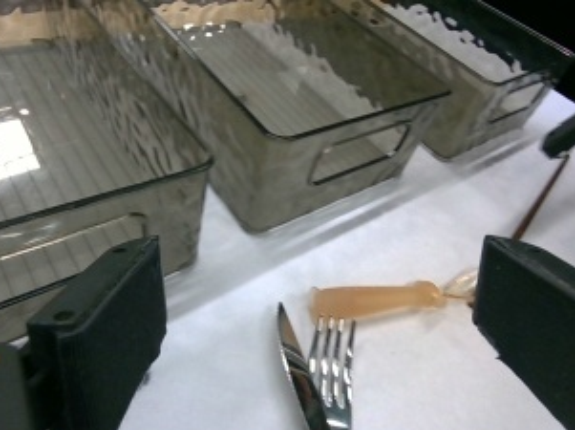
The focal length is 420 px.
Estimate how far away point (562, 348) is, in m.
0.073
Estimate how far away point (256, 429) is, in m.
0.186
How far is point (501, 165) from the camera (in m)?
0.375
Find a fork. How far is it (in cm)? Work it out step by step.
Location: (329, 360)
Edge pixels: (317, 385), (351, 386)
Size in pixels = √((351 - 317)² + (386 - 385)²) = 34 px
Physical size ≈ 1.8 cm
Distance from the camera = focal length · physical size / size in pixels = 420 · 1.8 / 34 = 22.2 cm
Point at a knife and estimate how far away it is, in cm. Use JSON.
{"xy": [295, 365], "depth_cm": 20.1}
